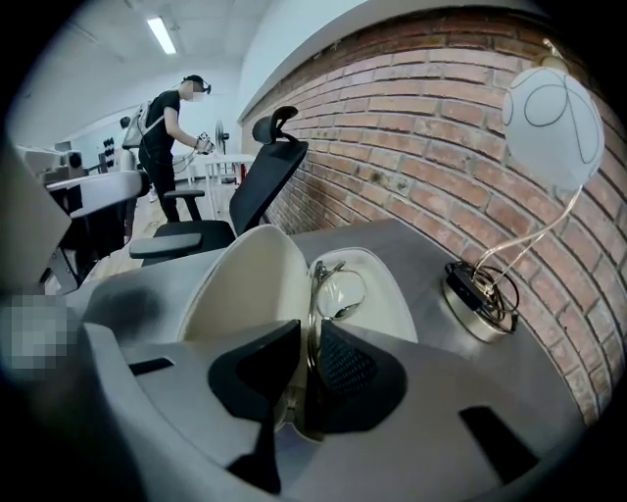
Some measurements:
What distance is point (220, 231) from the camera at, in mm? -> ~789 mm
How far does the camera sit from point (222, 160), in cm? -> ~105.6 cm
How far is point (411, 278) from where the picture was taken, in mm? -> ~214 mm
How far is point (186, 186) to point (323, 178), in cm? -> ~402.5 cm
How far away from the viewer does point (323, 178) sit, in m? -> ~0.684 m
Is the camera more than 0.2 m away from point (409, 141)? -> yes
